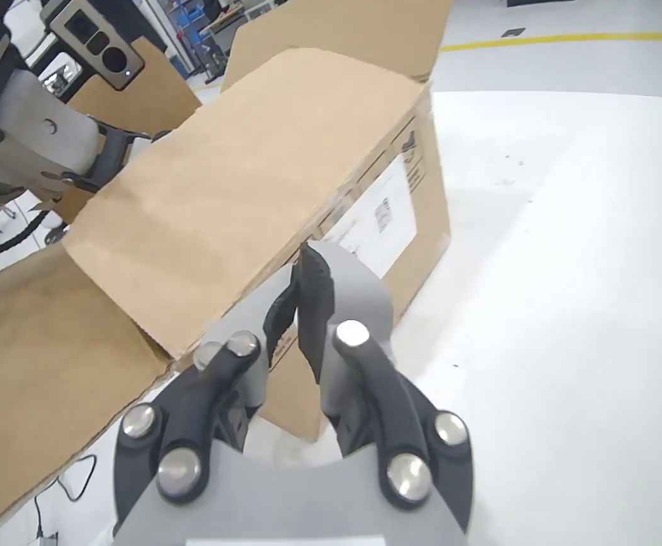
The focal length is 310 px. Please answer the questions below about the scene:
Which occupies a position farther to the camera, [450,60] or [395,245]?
[450,60]

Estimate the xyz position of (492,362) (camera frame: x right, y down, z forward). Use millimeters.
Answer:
(120, 68, 237)

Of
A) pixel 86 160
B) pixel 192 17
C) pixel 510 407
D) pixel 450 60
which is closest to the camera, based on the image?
pixel 86 160

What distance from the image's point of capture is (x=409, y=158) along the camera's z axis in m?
0.211

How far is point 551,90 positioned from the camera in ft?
4.578

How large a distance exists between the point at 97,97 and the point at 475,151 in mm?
469

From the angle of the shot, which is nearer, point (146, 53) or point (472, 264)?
point (472, 264)

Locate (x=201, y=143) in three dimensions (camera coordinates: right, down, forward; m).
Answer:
(-0.085, -0.084, 0.189)

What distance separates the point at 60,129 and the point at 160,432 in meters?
0.198

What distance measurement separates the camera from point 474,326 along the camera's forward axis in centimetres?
25.9

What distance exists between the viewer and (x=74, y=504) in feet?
3.064

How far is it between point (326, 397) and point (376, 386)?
21mm

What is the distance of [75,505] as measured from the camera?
92.9 cm

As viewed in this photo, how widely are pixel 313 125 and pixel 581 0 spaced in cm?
281.7

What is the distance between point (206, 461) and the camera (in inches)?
2.17

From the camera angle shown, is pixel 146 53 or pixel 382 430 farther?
pixel 146 53

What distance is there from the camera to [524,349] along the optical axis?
0.770 feet

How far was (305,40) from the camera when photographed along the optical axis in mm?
294

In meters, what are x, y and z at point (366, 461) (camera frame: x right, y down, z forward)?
(0.007, 0.038, 0.062)

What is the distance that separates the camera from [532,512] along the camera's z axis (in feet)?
0.585

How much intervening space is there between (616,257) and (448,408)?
0.184 m

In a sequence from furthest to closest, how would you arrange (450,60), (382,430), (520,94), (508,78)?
(450,60) > (508,78) > (520,94) > (382,430)

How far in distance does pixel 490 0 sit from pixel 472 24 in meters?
0.443
